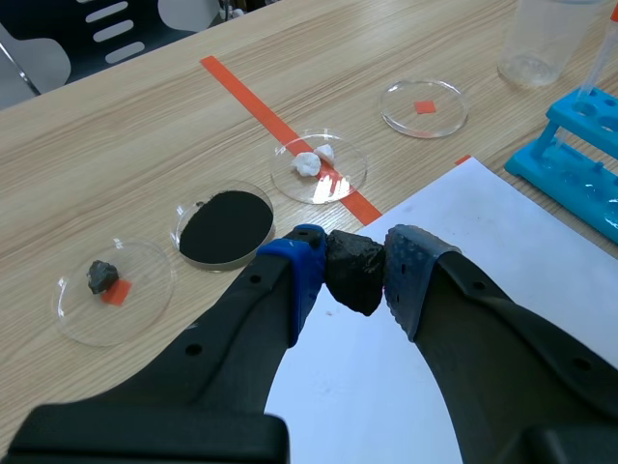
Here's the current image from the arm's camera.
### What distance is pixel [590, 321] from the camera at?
0.273 m.

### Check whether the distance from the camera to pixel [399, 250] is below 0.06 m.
No.

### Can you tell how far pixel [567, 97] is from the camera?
0.300 m.

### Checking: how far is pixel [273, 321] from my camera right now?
0.106 m.

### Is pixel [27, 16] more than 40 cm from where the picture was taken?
Yes.

